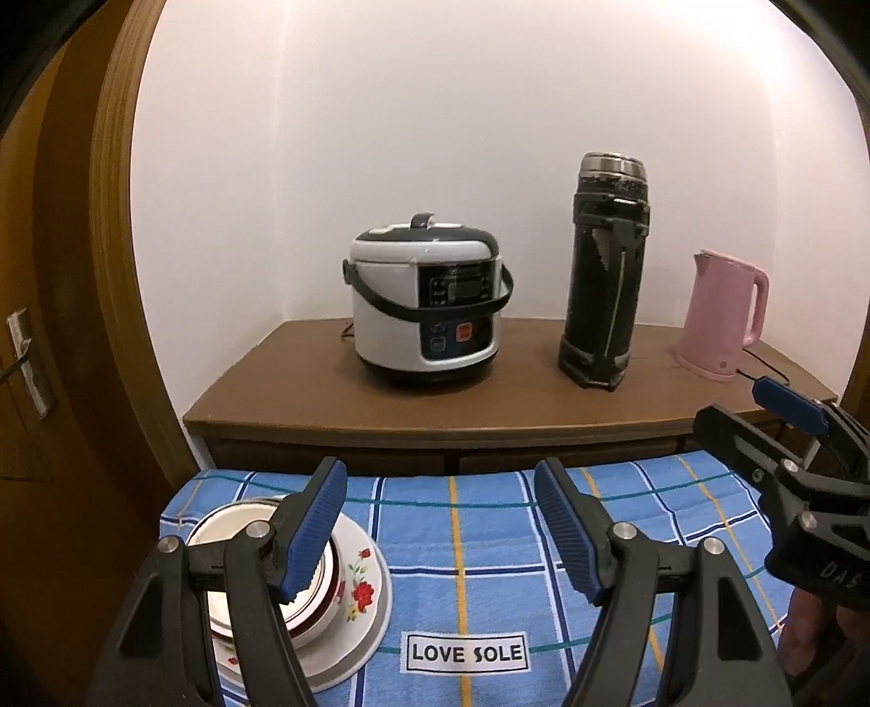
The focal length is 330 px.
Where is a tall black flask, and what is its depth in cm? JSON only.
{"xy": [611, 207], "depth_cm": 33.9}
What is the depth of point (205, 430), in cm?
37.2
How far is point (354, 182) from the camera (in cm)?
59.2
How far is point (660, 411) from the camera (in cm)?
39.2
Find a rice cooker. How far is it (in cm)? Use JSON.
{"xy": [430, 285], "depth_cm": 36.8}
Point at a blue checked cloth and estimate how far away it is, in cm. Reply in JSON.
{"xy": [684, 499], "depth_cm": 29.9}
